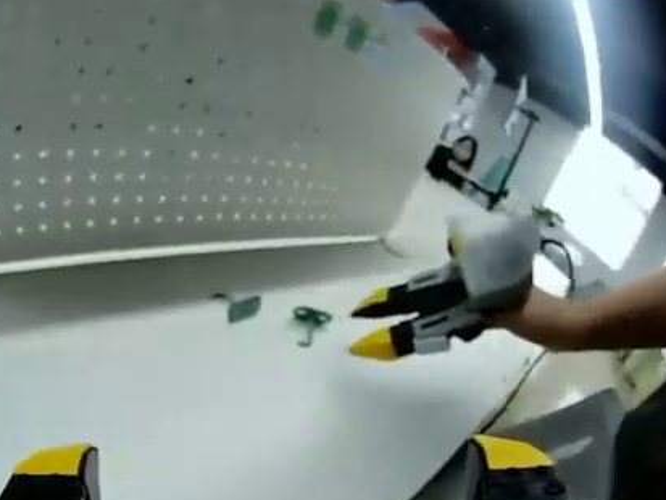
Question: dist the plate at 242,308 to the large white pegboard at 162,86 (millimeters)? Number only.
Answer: 233

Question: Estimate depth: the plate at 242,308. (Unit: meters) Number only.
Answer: 0.333

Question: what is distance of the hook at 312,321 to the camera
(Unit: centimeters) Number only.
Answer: 38.2

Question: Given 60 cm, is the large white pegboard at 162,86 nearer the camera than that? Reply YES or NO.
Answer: YES.

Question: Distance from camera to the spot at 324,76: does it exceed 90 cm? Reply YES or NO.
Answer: NO.

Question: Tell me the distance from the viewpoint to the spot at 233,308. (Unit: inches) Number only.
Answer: 12.7

